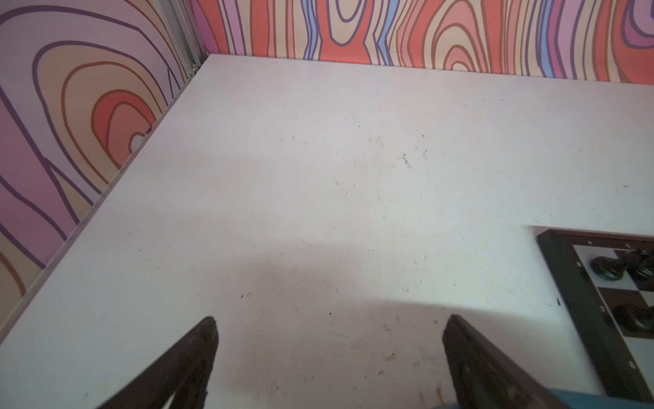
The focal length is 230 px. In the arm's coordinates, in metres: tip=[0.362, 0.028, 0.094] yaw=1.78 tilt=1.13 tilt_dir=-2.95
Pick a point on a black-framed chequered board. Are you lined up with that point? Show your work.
Black-framed chequered board: at (575, 243)
Going straight down, the gripper lands at: (321, 358)
Error right in the image: about 0.214 m
Error up in the image: about 0.074 m
Image right, in the arm's axes = (cos(yaw), sin(yaw)) = (cos(1.78), sin(1.78)) = (-0.208, 0.978)
Image up, in the arm's axes = (-sin(yaw), cos(yaw)) = (-0.978, -0.208)
Move = error right * image right + error up * image up = 0.214 * (-0.208, 0.978) + 0.074 * (-0.978, -0.208) = (-0.117, 0.194) m
New position = tip + move = (0.362, 0.028) + (-0.117, 0.194) = (0.245, 0.222) m
Distance to move = sqrt((-0.117)^2 + 0.194^2) = 0.227 m
Lined up (within 0.02 m)? 0.227 >= 0.02, so no
